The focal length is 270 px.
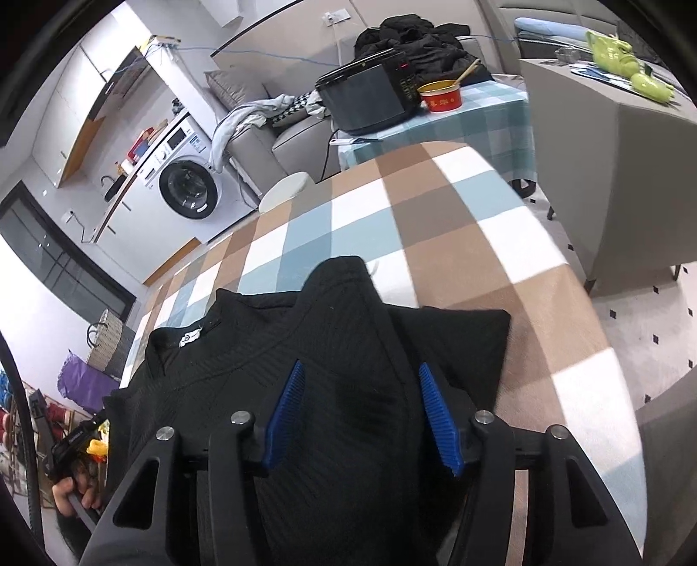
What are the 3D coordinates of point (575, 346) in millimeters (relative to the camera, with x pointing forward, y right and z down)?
(113, 122, 27)

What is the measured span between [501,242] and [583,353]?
100 millimetres

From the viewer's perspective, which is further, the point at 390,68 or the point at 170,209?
the point at 170,209

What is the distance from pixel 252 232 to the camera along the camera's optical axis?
0.389 m

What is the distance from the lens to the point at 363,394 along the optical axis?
0.453 ft

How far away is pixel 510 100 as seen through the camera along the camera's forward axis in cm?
51.3

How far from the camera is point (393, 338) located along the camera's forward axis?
147 millimetres

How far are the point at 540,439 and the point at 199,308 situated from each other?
15.89 inches

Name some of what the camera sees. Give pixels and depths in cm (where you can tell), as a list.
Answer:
- black appliance (370, 94): 59.3 cm
- grey cabinet (610, 174)
- sweater (262, 348): 20.2 cm

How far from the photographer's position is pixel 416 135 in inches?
24.61

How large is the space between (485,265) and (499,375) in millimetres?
82

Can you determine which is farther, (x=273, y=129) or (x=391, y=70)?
(x=273, y=129)

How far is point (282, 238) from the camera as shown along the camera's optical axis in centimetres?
32.6

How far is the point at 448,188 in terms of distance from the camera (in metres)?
0.238

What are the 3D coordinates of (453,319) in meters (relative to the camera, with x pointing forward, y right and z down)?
(0.147, 0.054, 0.012)

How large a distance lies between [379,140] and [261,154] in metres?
1.057

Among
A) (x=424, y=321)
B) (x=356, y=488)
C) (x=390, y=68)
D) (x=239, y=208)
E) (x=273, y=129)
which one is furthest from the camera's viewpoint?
(x=239, y=208)

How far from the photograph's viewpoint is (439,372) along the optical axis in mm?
108
